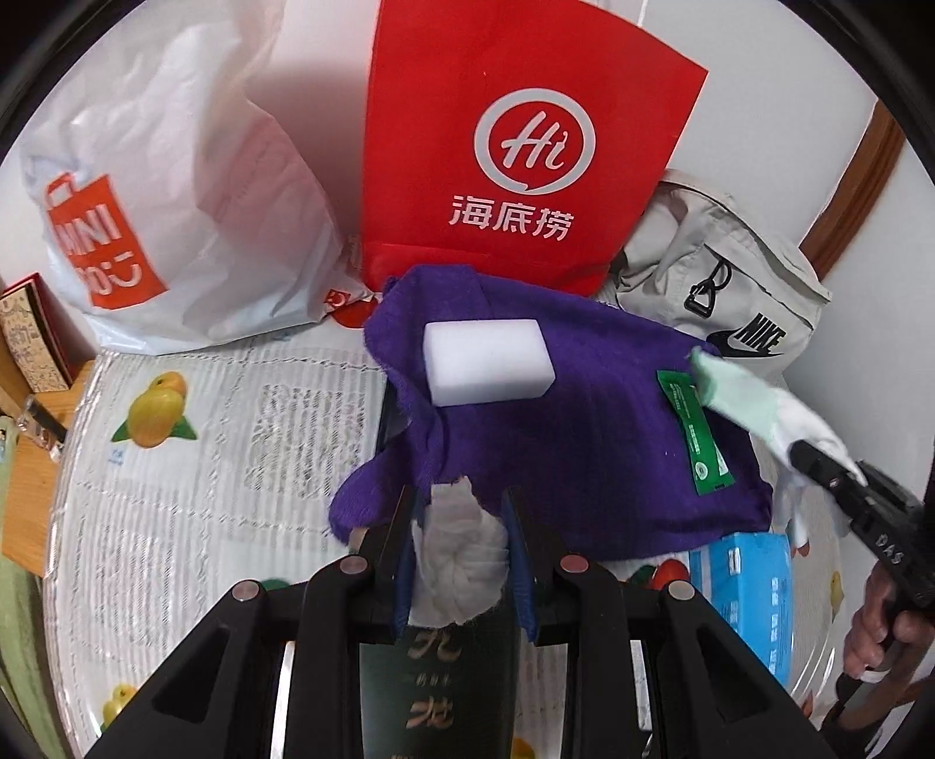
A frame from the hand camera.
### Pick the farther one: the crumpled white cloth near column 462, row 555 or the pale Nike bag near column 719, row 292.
The pale Nike bag.

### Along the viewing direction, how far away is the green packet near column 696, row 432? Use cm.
28.5 centimeters.

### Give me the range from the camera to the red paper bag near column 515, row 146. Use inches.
7.6 inches.

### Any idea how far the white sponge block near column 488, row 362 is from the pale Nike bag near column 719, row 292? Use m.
0.259 meters.

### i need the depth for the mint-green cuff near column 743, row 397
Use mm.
158 millimeters.

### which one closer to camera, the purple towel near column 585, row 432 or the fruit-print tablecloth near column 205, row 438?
The fruit-print tablecloth.

